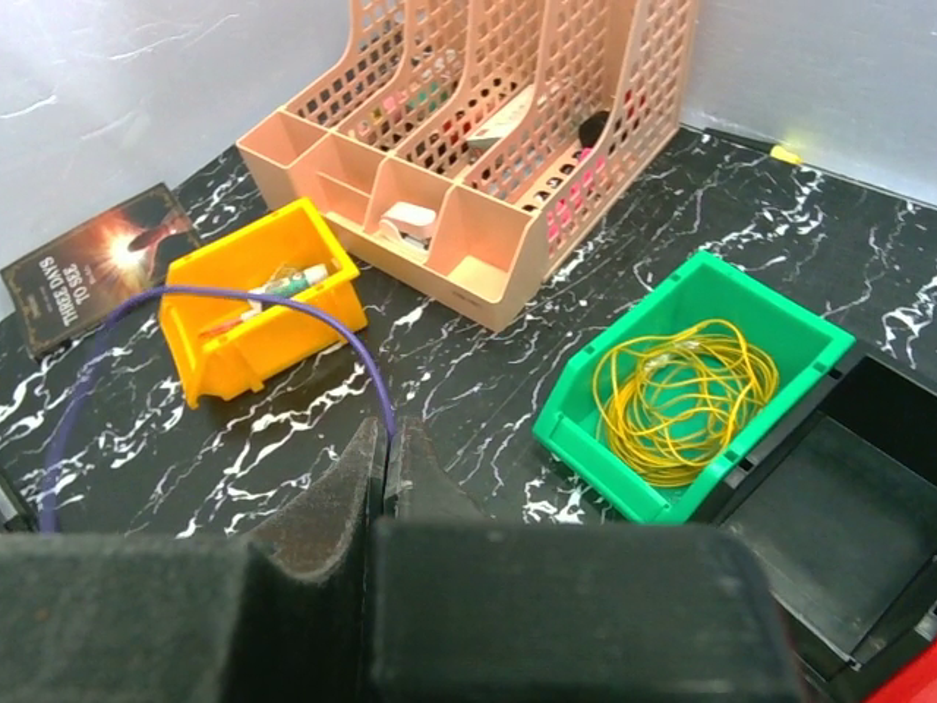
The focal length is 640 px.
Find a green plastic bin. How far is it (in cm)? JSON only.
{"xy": [704, 292], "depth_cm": 47.1}
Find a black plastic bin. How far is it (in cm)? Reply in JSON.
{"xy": [877, 501], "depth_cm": 42.1}
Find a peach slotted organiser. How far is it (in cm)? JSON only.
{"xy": [360, 147], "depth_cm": 60.2}
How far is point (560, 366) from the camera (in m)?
0.53
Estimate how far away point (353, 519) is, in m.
0.08
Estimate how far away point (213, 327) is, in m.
0.61
